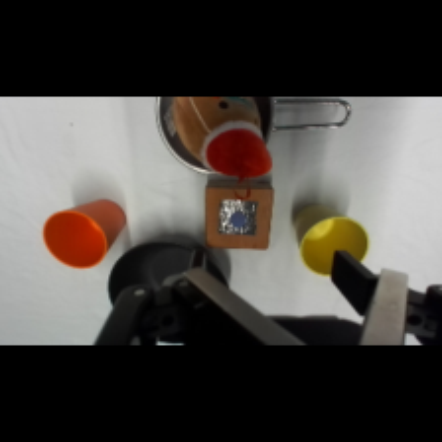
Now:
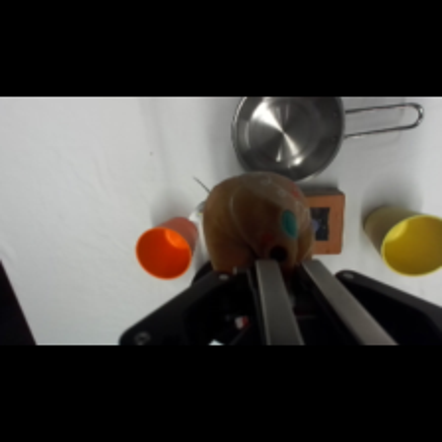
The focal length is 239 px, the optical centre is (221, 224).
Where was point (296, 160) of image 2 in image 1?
hidden
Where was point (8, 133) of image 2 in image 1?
out of view
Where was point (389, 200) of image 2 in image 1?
[318, 198]
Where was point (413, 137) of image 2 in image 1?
[342, 136]
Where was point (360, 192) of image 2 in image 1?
[291, 188]
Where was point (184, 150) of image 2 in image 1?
[108, 126]
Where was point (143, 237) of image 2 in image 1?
[51, 219]
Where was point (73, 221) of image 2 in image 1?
out of view
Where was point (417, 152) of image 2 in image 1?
[345, 153]
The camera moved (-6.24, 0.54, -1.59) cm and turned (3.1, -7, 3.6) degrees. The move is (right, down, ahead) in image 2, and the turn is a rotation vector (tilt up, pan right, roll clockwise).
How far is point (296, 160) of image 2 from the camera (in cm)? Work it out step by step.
Same point in image 1: hidden, so can't triangulate
Depth: about 32.5 cm
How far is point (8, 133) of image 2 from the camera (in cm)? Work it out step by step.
Same point in image 1: out of view, so can't triangulate
Depth: about 38.6 cm
